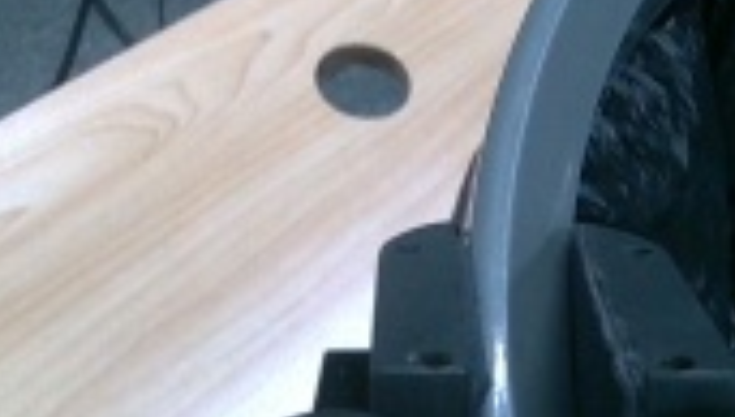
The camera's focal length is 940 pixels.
Input: What is the depth value of point (221, 221), in inches?
Output: 17.1in
Input: How much distance separates the camera from point (135, 83), in inches?
Output: 18.6in
Input: Of point (58, 234) and point (603, 272), which has the smaller depth?
Output: point (603, 272)
Input: Find the real distance, not the image one, between point (535, 363) and point (212, 341). Answer in inches.
Output: 12.6in
Input: I'm checking: point (535, 363) further than 2in from the camera? True or false?
Output: true
Input: Range to point (212, 341), in inches?
Output: 15.7in
Input: What is the distance between the camera and point (303, 376), in inches?
Output: 15.5in
